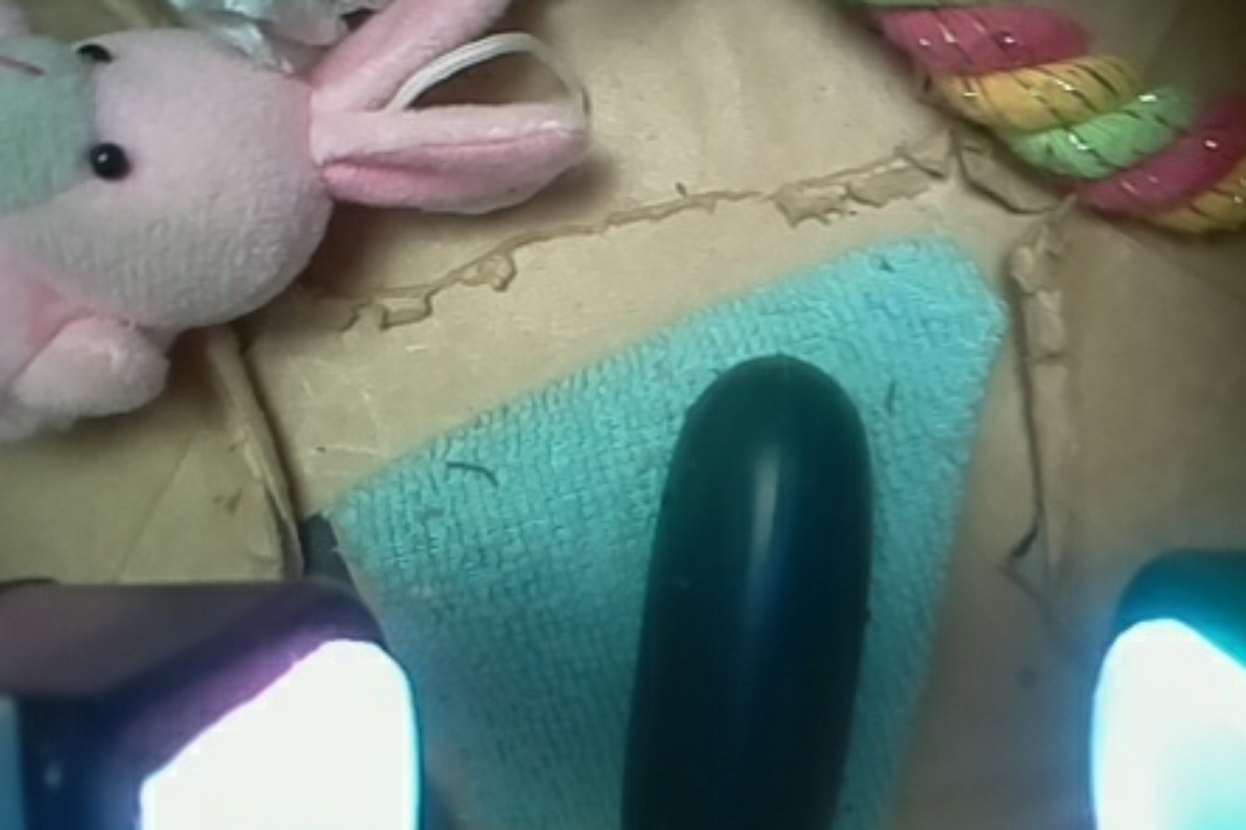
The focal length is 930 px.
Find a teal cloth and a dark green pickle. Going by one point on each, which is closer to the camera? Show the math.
Teal cloth: at (496, 550), depth ≈ 12.9 cm
Dark green pickle: at (766, 527), depth ≈ 10.2 cm
Compare the depths: 10.2 < 12.9
Closer: dark green pickle
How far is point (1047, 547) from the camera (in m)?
0.131
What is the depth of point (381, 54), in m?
0.116
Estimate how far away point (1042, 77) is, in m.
0.118
